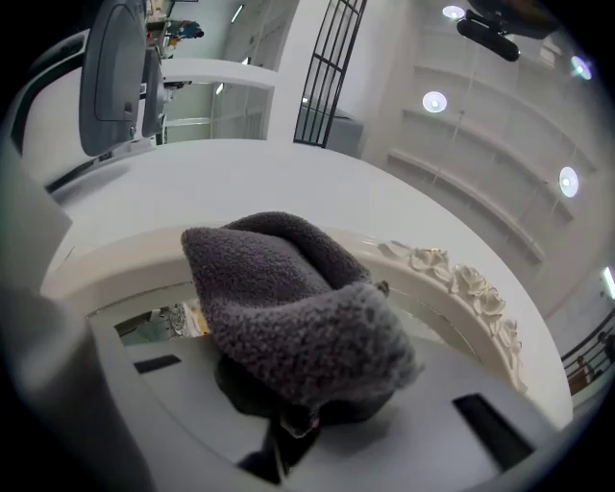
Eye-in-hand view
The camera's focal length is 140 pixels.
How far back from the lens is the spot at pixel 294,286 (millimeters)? Approximately 71 millimeters.
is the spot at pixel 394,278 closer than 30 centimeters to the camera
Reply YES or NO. YES
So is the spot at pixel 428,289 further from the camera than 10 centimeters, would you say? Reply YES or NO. YES
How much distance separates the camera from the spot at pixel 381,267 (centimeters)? 14.7 centimeters, roughly.
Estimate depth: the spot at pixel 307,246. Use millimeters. About 82 millimeters.
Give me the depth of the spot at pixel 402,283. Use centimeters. The depth is 14.9 centimeters.
